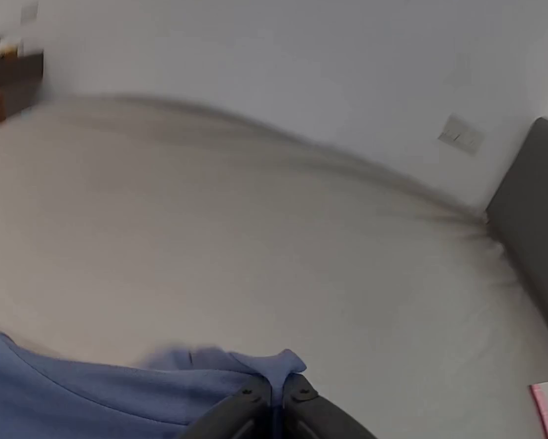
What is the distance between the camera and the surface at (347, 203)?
70.7 centimeters.

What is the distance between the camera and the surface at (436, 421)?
27.4 centimeters.

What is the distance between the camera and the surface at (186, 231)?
47.9 centimeters.

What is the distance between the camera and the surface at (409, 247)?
61.5 centimeters.

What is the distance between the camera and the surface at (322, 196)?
69.9 centimeters.

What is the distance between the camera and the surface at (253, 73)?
97.0 centimeters.

